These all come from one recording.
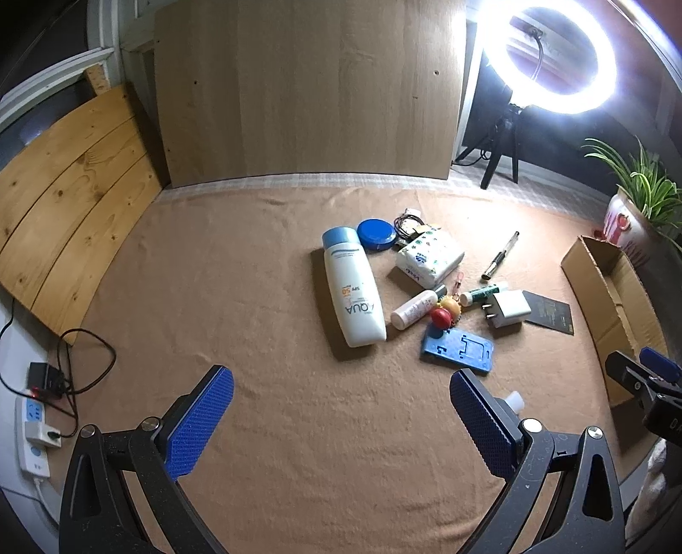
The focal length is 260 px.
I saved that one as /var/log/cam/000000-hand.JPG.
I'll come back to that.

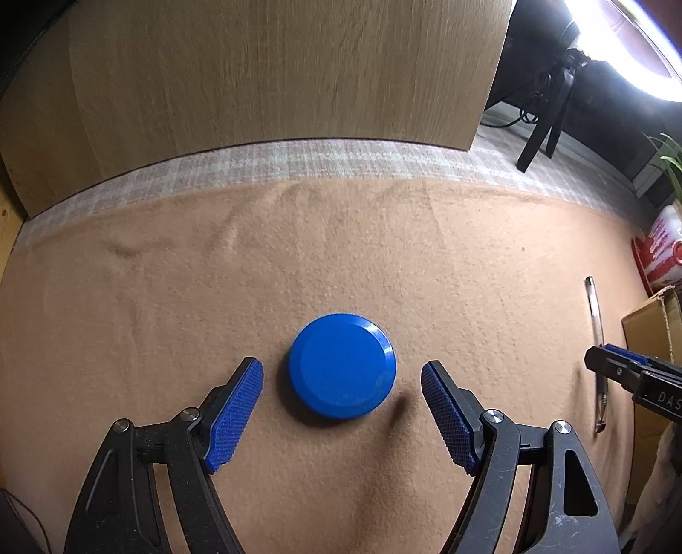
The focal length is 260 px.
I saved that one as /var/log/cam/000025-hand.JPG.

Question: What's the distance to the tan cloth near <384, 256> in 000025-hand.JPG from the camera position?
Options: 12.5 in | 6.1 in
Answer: 6.1 in

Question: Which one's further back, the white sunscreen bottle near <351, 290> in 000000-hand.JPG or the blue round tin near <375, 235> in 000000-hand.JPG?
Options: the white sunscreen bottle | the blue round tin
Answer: the blue round tin

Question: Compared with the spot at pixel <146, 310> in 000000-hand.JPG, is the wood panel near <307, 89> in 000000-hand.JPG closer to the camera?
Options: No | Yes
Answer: No

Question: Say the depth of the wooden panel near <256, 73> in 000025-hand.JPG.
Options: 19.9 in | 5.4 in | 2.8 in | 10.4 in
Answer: 5.4 in

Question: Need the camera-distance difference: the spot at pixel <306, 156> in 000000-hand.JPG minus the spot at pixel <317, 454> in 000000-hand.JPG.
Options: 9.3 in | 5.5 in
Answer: 9.3 in

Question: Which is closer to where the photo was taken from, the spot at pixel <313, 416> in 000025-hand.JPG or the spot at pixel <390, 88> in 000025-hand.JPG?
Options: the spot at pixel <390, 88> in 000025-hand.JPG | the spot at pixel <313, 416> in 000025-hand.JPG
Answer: the spot at pixel <313, 416> in 000025-hand.JPG

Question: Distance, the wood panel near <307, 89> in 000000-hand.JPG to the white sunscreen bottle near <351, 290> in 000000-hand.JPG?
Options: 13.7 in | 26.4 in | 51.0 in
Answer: 13.7 in

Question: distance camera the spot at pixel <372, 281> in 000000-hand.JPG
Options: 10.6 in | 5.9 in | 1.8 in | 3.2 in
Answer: 10.6 in

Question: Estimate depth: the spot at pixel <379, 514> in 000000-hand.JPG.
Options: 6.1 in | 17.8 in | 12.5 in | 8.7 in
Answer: 6.1 in

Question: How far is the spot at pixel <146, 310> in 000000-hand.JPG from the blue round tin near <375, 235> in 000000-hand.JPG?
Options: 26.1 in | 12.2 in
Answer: 12.2 in

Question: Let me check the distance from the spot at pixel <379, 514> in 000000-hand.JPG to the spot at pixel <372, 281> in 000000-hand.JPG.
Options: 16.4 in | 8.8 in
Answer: 8.8 in

